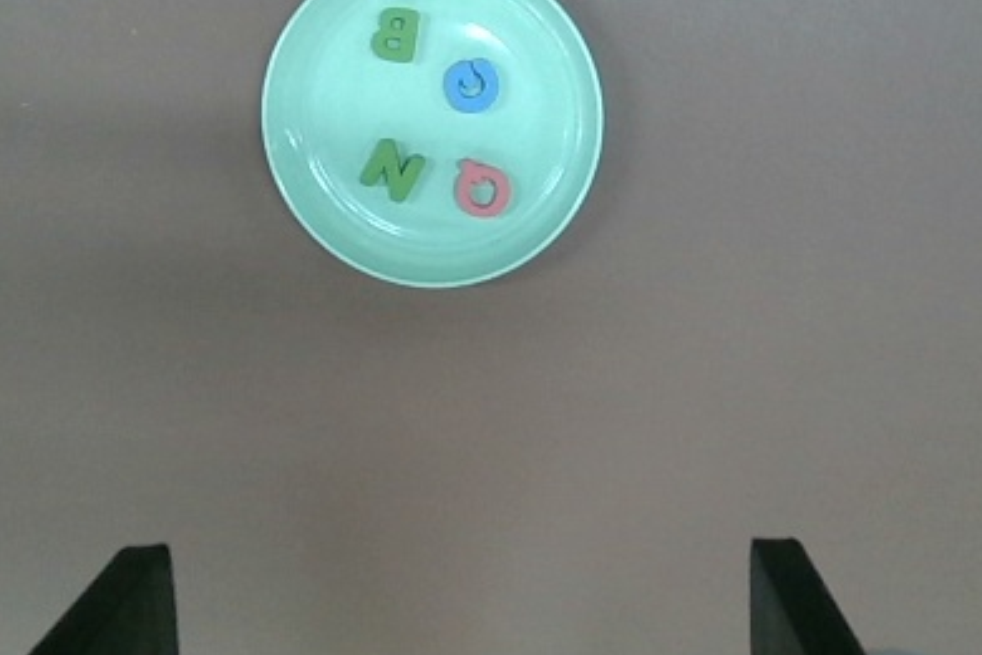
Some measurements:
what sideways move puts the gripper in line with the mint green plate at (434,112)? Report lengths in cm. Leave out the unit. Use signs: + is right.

-4.0

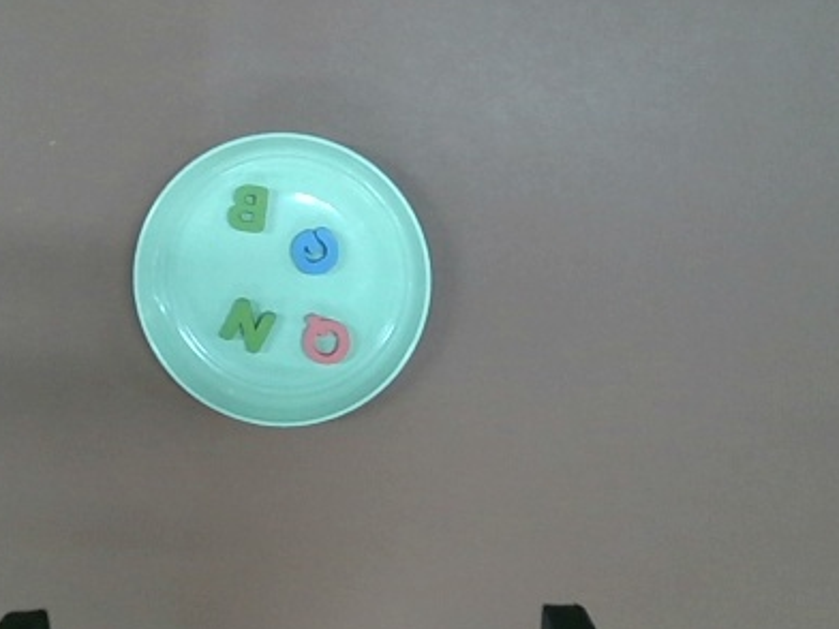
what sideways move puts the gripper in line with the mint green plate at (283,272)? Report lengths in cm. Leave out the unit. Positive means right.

-3.2

